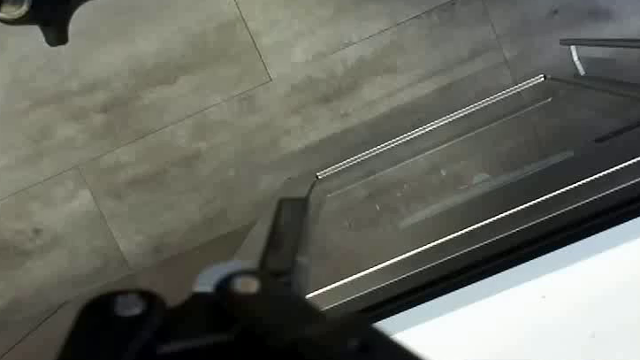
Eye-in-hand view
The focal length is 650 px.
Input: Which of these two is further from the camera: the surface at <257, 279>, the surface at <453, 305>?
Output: the surface at <453, 305>
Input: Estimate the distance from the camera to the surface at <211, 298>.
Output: 0.4 ft
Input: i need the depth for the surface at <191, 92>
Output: 4.6 ft
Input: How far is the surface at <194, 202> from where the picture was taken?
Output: 4.8 ft
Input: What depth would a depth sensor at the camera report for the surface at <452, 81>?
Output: 4.4 ft
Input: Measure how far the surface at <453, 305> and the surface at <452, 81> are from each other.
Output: 2.9 ft
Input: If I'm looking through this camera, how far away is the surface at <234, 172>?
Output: 4.7 ft
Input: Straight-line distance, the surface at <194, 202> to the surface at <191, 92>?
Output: 0.8 ft
